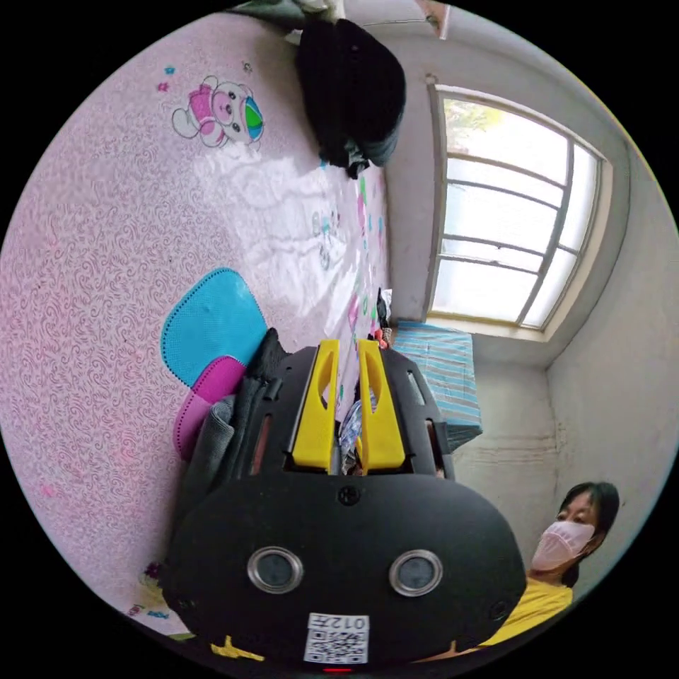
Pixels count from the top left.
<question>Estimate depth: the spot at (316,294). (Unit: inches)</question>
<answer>16.9</answer>
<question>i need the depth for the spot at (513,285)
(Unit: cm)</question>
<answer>203.3</answer>
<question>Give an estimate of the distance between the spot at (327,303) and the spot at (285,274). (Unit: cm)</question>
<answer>20.2</answer>
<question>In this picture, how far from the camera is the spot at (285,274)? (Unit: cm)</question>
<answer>30.2</answer>
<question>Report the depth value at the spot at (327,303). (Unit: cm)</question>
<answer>49.6</answer>
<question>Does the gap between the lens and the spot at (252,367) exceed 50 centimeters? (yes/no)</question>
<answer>no</answer>
